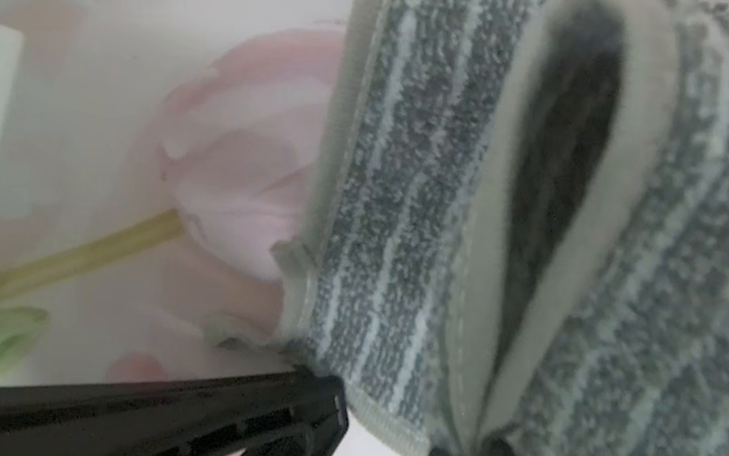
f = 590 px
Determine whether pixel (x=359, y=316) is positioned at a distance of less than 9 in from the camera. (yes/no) Yes.
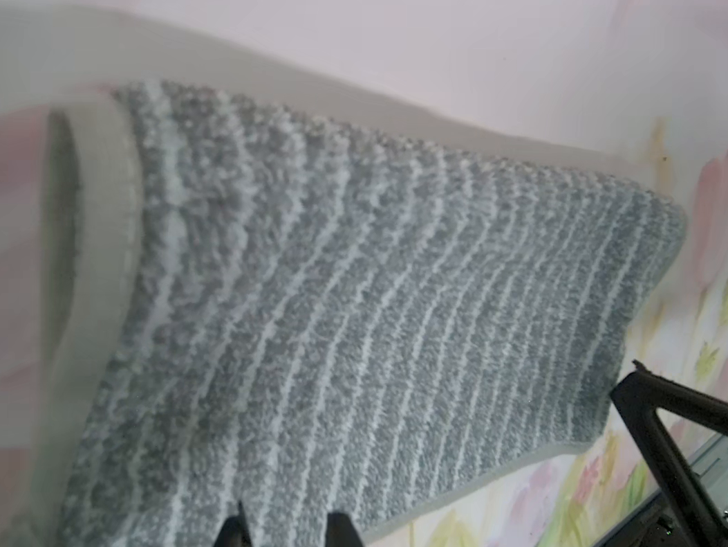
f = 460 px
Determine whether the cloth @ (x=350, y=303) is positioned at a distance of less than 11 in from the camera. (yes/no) Yes.
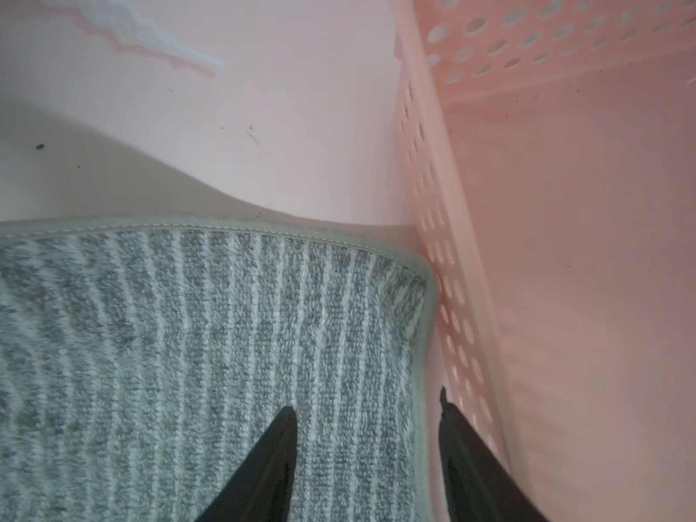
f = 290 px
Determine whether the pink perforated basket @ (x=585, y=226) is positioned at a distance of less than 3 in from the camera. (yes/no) No.
